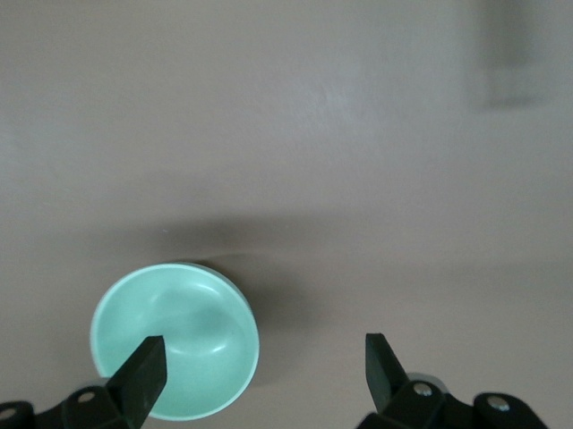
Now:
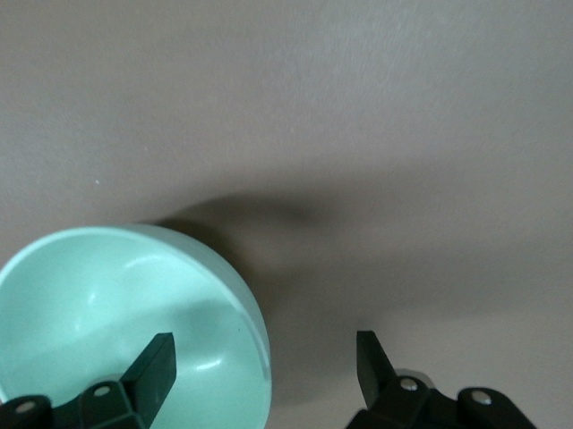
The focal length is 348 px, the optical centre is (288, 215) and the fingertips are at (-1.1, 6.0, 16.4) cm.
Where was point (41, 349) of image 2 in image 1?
[122, 333]
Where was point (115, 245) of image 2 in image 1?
[175, 273]
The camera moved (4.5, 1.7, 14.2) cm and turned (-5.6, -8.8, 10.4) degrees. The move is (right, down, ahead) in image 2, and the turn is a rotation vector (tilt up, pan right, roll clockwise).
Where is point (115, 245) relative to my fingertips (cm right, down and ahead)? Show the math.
In image 1: (175, 273)
Lens distortion: small
Corrected for the turn = (175, 273) rotated by (5.6, 8.8, -10.4) degrees = (241, 251)
Shift in x = 241 - 115 = 126 px
Pixels from centre = 241 - 288 = -47 px
Depth = (focal length * move right - pixels from centre * move ahead) / shift = (348 * 4.5 - (-47) * 14.2) / 126 = (1566 - (-667.4)) / 126 = 2233.4 / 126 = 17.7 cm
Right of the camera ≈ -8.9 cm
Down from the camera ≈ 1.5 cm
From the fingertips = (right, down, depth) - fingertips = (-8.9, 1.5, 17.7) - (-1.1, 6.0, 16.4) = (-7.8, -4.5, 1.3) cm
Between the fingers? no
